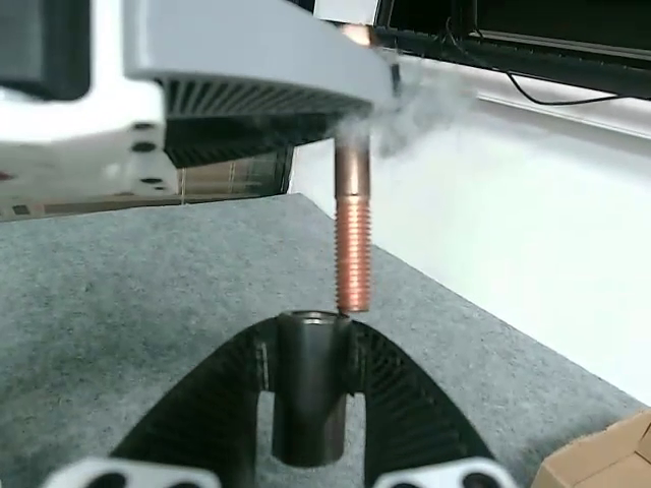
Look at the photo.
Calculate the distance from the dark sleeve at [310, 390] to the copper bolt at [353, 244]. Answer in a sentence.
Taking depth into account, the dark sleeve and the copper bolt are 0.040 m apart.
What is the real-world size of the copper bolt at its longest? Answer in a sentence.
Along its longest axis, the copper bolt measures 0.048 m.
